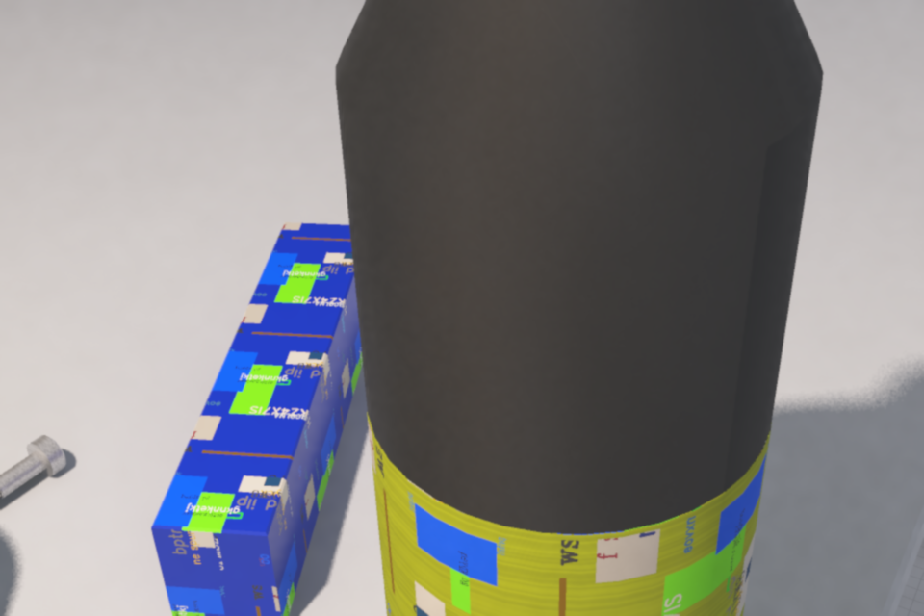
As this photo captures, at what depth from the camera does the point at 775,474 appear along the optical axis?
0.47 meters

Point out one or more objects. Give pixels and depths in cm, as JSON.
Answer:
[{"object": "box", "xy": [266, 436], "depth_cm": 42.9}]

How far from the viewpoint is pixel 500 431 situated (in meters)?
0.23

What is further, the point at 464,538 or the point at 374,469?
the point at 374,469

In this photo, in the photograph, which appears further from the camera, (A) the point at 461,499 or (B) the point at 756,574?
(B) the point at 756,574

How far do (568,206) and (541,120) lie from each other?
0.046 feet

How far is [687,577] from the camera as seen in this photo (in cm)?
25.6

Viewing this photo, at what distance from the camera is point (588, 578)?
0.25 metres

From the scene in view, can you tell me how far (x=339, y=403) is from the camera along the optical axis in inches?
19.31

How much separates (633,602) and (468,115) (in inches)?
4.35

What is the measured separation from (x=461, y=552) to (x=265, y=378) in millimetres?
215

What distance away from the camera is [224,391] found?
44.9 cm

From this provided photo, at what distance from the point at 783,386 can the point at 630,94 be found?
344mm

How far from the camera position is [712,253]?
209 mm

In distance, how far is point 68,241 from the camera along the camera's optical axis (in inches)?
24.44

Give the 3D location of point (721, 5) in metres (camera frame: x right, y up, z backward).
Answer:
(0.041, 0.047, -0.197)

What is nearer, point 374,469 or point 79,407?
point 374,469

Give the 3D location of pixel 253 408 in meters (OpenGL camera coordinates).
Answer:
(-0.073, -0.035, -0.441)
